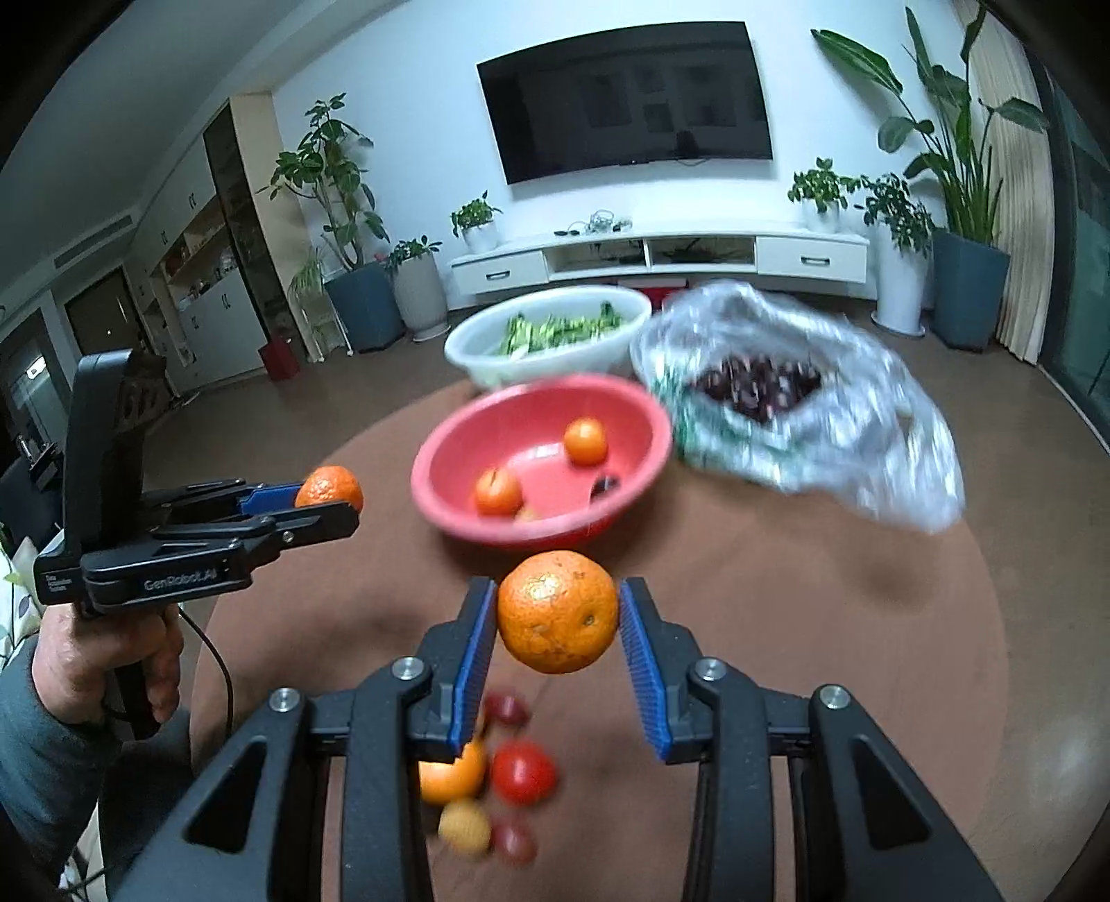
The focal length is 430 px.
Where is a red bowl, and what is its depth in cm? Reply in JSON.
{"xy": [514, 427], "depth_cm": 38.8}
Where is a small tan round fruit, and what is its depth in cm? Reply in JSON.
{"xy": [464, 825], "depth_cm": 14.7}
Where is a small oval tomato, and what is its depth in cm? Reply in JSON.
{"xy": [522, 771], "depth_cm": 16.1}
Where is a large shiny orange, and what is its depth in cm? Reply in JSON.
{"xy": [556, 606], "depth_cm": 11.1}
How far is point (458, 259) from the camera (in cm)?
196.1
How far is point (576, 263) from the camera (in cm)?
200.9
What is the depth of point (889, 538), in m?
0.24
